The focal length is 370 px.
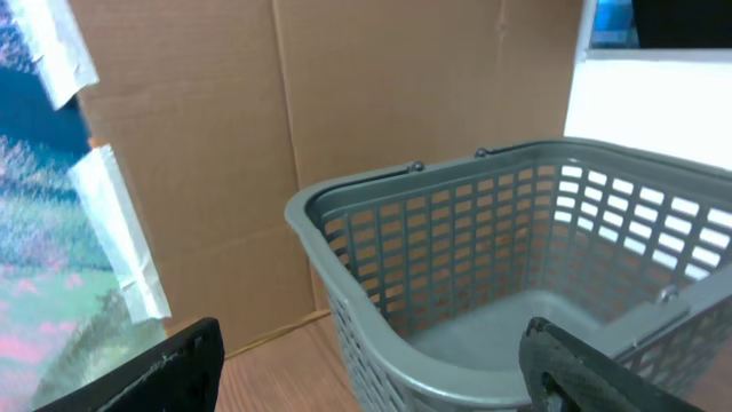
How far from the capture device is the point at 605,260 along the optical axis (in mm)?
492

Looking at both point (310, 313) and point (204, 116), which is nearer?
point (204, 116)

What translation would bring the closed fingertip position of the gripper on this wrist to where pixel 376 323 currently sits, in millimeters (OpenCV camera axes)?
(5, 31, 111)

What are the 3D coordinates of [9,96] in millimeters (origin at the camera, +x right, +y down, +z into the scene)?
(-338, -103, 347)

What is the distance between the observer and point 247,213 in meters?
0.49

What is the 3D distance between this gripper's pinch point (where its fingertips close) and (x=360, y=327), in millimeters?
114

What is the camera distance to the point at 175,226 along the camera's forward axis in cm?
44.9

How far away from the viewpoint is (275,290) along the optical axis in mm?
556

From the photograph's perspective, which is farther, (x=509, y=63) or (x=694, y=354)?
(x=509, y=63)

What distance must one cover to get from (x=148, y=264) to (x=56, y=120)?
181 mm

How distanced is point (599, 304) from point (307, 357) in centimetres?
41.9

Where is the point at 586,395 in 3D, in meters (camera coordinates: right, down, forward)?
(0.041, 0.035, 0.069)

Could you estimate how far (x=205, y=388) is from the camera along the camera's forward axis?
0.292ft

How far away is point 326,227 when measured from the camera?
402 millimetres

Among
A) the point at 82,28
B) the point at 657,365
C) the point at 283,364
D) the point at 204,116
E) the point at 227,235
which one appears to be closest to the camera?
the point at 657,365

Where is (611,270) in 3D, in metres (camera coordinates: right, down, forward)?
(0.321, 0.085, 0.487)

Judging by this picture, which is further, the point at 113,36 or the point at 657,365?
the point at 113,36

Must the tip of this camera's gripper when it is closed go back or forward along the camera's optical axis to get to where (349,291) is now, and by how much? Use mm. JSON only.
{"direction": "forward", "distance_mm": 139}

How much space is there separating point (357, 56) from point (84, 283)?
0.44 m

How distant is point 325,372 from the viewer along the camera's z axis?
0.51 m

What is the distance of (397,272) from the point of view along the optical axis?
467mm

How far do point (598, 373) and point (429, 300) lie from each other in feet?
1.49

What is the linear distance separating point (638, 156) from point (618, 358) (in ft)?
1.16

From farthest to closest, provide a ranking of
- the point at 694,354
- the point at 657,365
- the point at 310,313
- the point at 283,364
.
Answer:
the point at 310,313, the point at 283,364, the point at 694,354, the point at 657,365

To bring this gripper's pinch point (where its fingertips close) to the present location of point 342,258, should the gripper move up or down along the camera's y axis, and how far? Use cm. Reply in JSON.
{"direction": "down", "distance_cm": 2.5}

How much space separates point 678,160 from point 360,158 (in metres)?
0.38

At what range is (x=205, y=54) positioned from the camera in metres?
0.40
